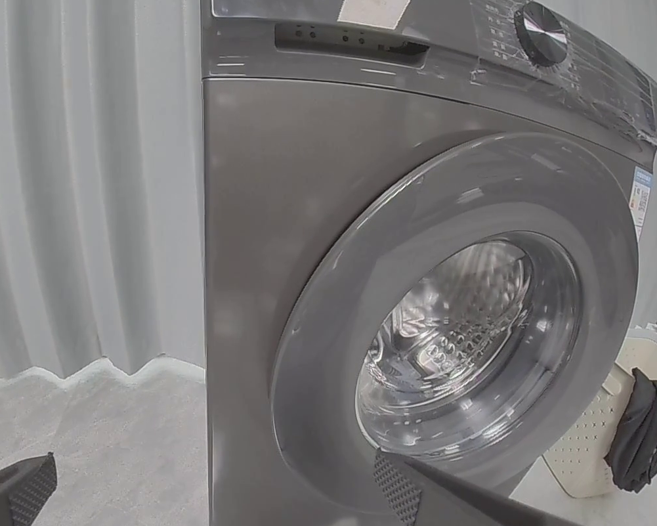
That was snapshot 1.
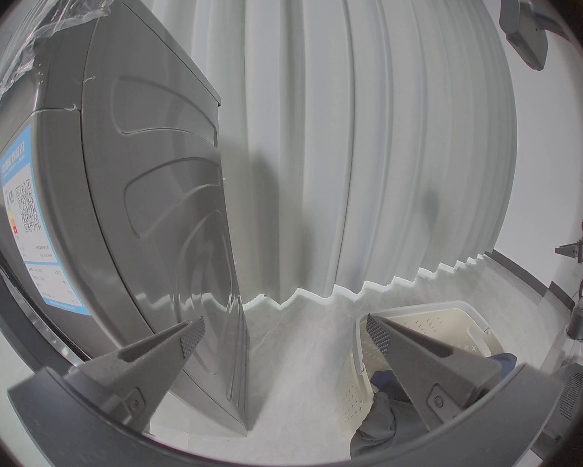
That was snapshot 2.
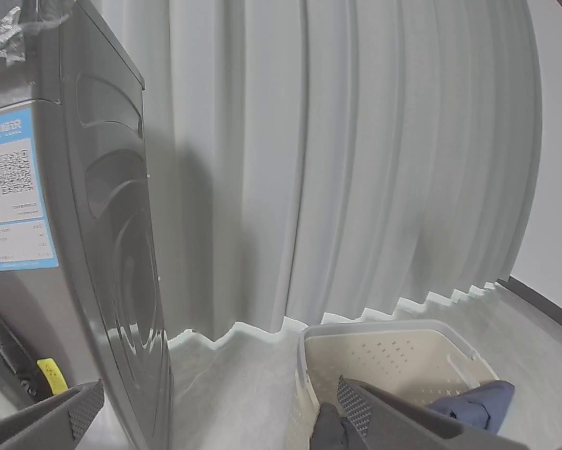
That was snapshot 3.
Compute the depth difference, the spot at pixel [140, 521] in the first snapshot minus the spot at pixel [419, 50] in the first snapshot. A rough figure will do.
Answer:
~22 centimeters
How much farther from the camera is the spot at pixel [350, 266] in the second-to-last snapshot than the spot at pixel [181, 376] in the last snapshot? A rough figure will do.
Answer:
17 centimeters
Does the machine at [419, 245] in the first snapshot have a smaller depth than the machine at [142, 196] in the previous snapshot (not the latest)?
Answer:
No
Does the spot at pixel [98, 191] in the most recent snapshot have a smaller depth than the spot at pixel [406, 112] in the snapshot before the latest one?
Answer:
Yes
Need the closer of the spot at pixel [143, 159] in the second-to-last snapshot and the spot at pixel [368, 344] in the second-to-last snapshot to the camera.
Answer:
The spot at pixel [143, 159] in the second-to-last snapshot
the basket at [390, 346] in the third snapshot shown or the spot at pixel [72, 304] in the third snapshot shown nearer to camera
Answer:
The spot at pixel [72, 304] in the third snapshot shown
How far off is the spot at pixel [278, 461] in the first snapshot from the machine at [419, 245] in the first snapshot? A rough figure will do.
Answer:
~28 centimeters
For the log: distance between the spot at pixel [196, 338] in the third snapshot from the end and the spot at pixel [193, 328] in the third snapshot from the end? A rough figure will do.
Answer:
~3 centimeters
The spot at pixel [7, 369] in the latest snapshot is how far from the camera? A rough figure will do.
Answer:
~10 centimeters
